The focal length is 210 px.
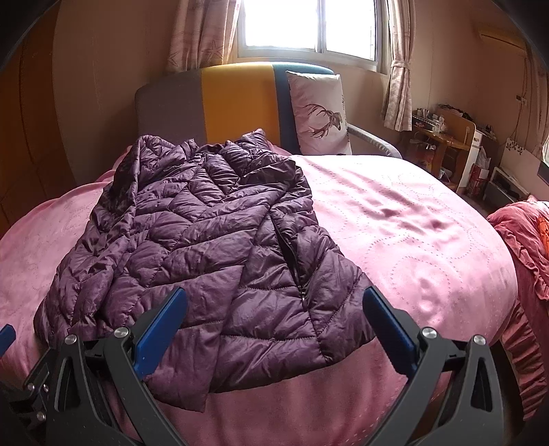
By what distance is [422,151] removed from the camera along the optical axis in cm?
139.2

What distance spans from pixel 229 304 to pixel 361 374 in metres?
0.138

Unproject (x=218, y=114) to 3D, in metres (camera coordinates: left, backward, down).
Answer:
(0.287, -0.958, -0.606)

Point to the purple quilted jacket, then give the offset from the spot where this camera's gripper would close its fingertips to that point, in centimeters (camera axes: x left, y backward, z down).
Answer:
[206,239], offset (7.2, -8.7, -2.7)

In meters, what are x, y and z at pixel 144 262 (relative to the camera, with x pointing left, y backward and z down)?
(0.131, -0.185, 0.031)

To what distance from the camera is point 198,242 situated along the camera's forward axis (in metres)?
0.214

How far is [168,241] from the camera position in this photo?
21.4 cm

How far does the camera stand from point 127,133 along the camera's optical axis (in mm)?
1068

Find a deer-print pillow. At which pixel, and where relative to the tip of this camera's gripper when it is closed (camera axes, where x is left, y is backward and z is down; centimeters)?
(319, 113), offset (-23.3, -82.0, -64.1)

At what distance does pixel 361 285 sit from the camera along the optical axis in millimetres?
176

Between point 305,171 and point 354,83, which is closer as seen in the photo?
point 305,171

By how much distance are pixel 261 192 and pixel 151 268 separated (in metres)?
0.210

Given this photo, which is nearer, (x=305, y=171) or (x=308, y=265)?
(x=308, y=265)

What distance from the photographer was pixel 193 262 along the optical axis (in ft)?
0.606

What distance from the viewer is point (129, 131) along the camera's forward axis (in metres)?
1.062

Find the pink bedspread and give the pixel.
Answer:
[412, 233]

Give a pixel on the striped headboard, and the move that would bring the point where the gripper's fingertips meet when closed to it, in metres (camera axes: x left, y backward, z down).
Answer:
(233, 102), offset (0.209, -0.819, -0.705)

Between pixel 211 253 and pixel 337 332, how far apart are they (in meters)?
0.131

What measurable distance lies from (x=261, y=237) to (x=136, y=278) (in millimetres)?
144

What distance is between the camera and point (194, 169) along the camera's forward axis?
0.437m

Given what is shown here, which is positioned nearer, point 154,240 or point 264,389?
point 264,389
